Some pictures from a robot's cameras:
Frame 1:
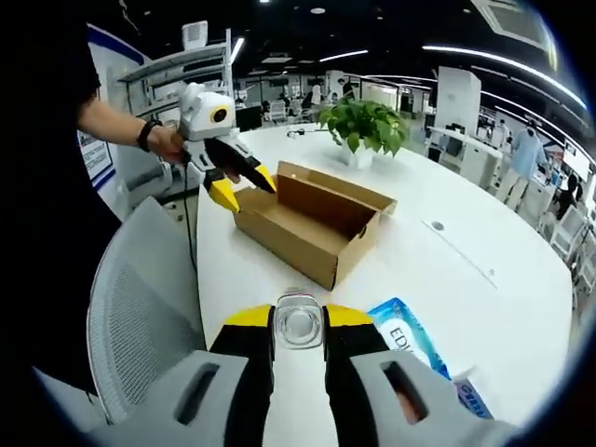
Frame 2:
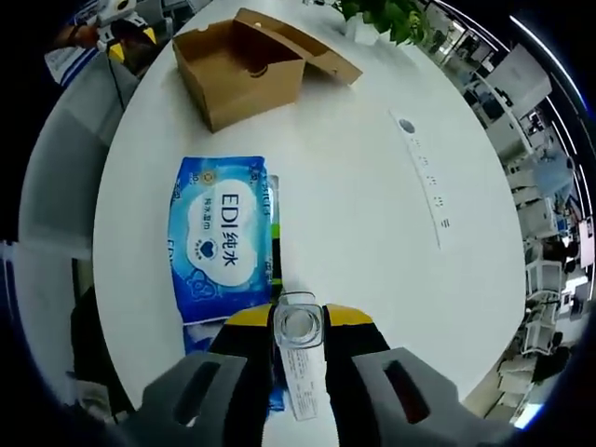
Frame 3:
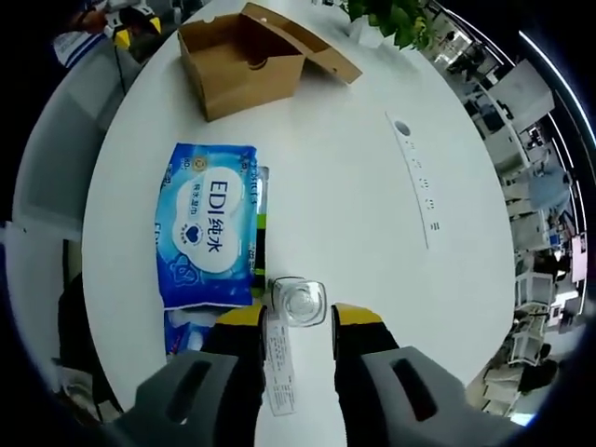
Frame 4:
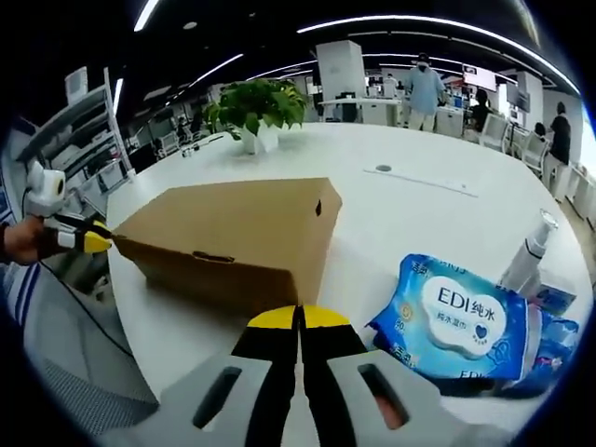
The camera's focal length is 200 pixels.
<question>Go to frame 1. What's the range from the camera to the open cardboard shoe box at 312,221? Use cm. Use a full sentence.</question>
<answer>The open cardboard shoe box at 312,221 appears at a camera distance of 48 cm.</answer>
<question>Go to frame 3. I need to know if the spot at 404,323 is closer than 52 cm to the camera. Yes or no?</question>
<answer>yes</answer>
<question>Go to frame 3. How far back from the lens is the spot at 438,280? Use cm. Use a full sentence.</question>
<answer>The camera's distance to the spot at 438,280 comes out to 27 cm.</answer>
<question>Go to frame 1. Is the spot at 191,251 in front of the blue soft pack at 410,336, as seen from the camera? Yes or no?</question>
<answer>no</answer>
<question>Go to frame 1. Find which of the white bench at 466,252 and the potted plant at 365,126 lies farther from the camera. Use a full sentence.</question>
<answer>Of the white bench at 466,252 and the potted plant at 365,126, the one with the larger depth is the potted plant.</answer>
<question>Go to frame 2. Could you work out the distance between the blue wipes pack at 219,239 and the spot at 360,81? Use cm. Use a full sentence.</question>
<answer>The vector from the blue wipes pack at 219,239 to the spot at 360,81 has a length of 44 cm.</answer>
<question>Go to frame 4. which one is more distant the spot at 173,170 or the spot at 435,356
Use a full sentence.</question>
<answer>When the spot at 173,170 and the spot at 435,356 are compared by camera distance, the farther is the spot at 173,170.</answer>
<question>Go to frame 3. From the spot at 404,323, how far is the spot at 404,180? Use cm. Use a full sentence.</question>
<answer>The spot at 404,323 and the spot at 404,180 are 24 cm apart.</answer>
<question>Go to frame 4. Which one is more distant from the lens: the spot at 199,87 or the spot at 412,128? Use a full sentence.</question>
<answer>Of the pair the spot at 199,87 and the spot at 412,128, the one farther out is the spot at 199,87.</answer>
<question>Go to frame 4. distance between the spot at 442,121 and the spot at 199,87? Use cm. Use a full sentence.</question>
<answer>The vector from the spot at 442,121 to the spot at 199,87 has a length of 623 cm.</answer>
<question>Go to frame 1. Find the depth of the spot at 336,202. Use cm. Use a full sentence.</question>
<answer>From the lens, the spot at 336,202 is about 43 cm away.</answer>
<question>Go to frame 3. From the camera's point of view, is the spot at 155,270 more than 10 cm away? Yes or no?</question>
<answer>yes</answer>
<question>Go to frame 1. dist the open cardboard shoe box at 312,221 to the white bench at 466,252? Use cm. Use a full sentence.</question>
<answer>The distance separating the open cardboard shoe box at 312,221 and the white bench at 466,252 is roughly 42 cm.</answer>
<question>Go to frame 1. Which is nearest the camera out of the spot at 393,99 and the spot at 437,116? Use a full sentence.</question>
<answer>Between the spot at 393,99 and the spot at 437,116, the one that comes first in depth is the spot at 437,116.</answer>
